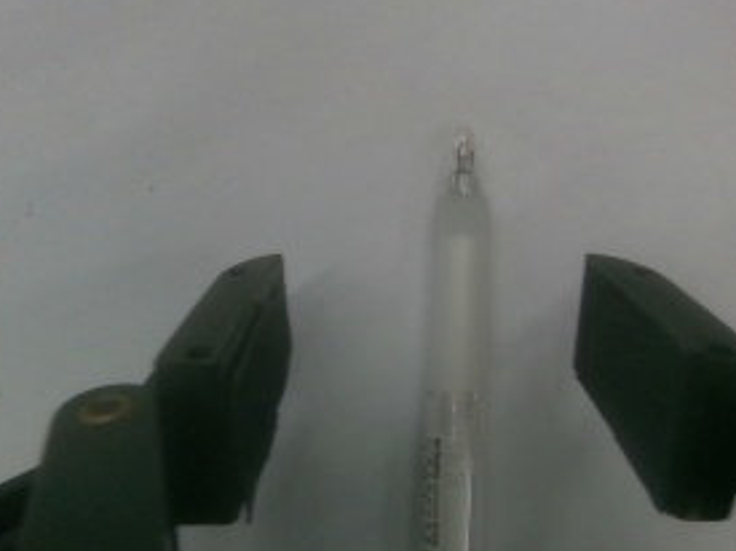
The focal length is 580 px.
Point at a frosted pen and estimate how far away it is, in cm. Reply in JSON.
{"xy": [461, 239], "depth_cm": 12.4}
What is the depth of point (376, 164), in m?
0.126
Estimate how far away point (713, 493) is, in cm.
7.2
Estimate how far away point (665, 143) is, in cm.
13.1
